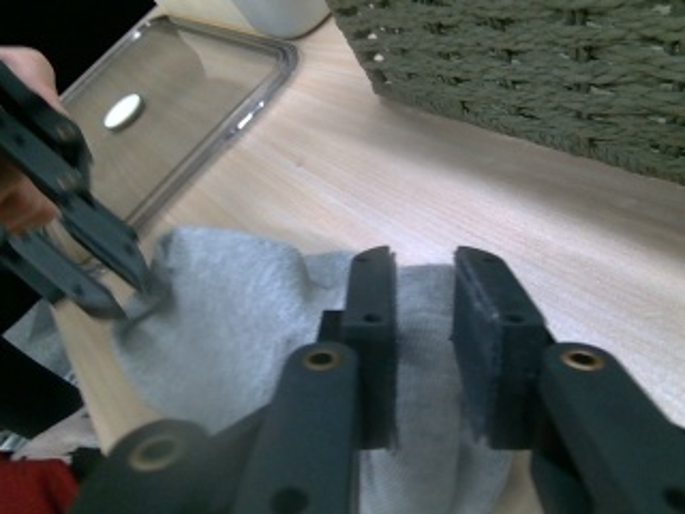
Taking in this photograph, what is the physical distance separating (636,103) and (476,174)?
0.062 metres

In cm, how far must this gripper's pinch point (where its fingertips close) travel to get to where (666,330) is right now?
6.8

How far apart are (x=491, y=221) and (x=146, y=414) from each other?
0.522 feet

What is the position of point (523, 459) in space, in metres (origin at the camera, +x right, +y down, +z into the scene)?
(0.040, 0.044, 0.098)

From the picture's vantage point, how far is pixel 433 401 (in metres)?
0.111

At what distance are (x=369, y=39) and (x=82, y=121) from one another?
34.4 cm

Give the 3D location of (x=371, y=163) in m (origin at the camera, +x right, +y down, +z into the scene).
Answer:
(0.014, -0.042, 0.209)

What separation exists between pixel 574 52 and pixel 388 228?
0.290ft

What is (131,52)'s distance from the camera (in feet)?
1.560

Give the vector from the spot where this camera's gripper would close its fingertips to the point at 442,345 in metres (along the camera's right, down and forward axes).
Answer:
(0.009, 0.018, 0.013)

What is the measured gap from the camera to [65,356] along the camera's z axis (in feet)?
4.622

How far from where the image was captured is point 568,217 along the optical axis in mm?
146

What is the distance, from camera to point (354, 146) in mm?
222

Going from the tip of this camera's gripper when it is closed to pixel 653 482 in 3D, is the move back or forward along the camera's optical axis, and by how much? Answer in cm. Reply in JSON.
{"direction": "back", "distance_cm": 6.6}

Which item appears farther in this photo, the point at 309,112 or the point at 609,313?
the point at 309,112

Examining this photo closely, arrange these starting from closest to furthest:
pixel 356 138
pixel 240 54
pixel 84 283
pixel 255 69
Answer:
1. pixel 84 283
2. pixel 356 138
3. pixel 255 69
4. pixel 240 54

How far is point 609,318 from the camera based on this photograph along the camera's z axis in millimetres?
124

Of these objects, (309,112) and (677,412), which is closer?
(677,412)

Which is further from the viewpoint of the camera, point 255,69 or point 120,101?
point 120,101

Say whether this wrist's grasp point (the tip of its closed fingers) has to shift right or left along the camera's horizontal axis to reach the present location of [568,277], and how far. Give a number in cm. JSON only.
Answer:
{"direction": "right", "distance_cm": 5.0}

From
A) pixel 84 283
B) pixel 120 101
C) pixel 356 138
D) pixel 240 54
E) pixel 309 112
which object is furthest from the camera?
pixel 120 101

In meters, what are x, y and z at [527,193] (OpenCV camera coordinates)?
(0.065, -0.022, 0.158)

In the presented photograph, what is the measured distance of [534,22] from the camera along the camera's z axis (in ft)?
0.417

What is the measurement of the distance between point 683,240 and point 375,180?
11.7 cm

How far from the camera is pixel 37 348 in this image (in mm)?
1514

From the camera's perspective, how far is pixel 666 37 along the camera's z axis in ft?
0.334

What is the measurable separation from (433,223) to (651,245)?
7.3 centimetres
